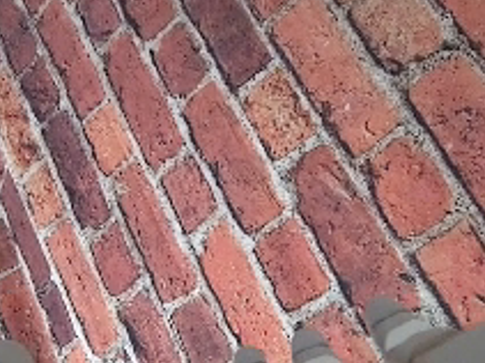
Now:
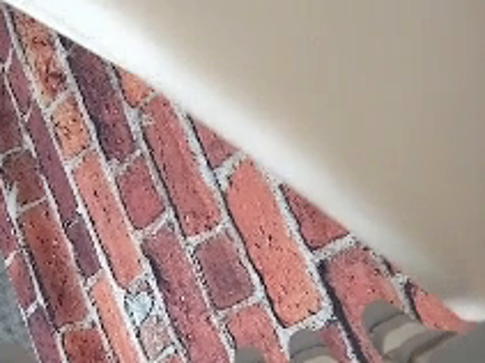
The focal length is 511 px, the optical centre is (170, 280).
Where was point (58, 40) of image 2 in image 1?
[32, 113]
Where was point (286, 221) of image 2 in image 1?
[261, 284]
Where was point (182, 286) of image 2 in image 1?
[160, 352]
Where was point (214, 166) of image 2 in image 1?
[189, 231]
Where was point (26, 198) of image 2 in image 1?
out of view
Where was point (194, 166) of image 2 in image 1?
[168, 232]
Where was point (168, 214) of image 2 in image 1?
[144, 280]
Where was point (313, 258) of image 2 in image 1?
[289, 320]
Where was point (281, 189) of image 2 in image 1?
[255, 253]
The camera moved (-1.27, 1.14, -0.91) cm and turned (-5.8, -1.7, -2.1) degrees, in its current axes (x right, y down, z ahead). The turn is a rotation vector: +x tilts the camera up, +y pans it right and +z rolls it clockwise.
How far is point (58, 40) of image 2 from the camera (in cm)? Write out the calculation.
Same point in image 1: (32, 113)
Lens distortion: small, but non-square pixels can throw off triangulation
Depth ≈ 77.5 cm
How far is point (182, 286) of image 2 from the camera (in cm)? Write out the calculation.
Same point in image 1: (160, 352)
Lens distortion: small, but non-square pixels can throw off triangulation
Depth ≈ 66.5 cm
